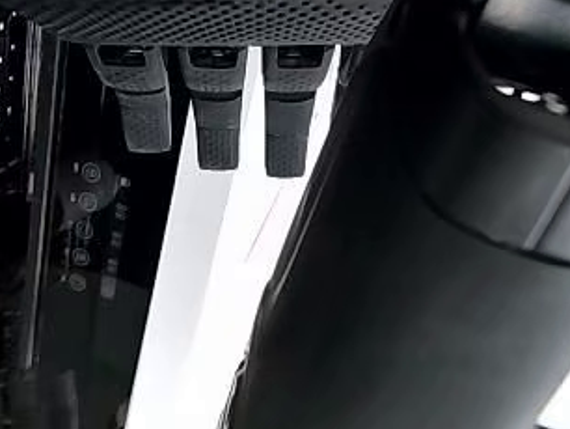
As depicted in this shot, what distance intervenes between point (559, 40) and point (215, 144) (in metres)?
0.14

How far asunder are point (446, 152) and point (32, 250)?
1.535 feet

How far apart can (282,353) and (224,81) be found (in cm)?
9.0

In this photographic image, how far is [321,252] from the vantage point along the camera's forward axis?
0.08 metres

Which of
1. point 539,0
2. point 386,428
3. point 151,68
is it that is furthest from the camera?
point 151,68

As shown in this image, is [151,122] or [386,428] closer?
[386,428]

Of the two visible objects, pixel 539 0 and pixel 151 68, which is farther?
pixel 151 68

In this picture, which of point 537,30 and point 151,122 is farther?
point 151,122

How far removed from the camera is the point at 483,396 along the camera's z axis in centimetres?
7.5

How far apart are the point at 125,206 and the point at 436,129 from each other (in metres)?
0.40

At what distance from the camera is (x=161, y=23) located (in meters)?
0.09

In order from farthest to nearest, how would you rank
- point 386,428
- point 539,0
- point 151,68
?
point 151,68, point 386,428, point 539,0

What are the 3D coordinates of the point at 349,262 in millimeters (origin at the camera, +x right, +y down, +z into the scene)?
(8, 6, 74)

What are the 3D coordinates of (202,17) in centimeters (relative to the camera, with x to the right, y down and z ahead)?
(-1.3, -3.0, 8.3)

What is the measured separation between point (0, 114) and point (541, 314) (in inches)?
18.16

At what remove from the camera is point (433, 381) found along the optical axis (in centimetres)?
7.6

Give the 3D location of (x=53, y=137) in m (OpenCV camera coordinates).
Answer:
(-0.178, -0.059, 0.424)

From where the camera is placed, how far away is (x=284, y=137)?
0.19 m

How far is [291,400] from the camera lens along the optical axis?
3.46 inches

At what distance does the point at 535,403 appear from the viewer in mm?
77

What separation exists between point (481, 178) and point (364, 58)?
0.02 metres

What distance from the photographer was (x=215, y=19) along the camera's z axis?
0.276 ft

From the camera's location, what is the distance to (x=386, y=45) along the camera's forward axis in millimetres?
64
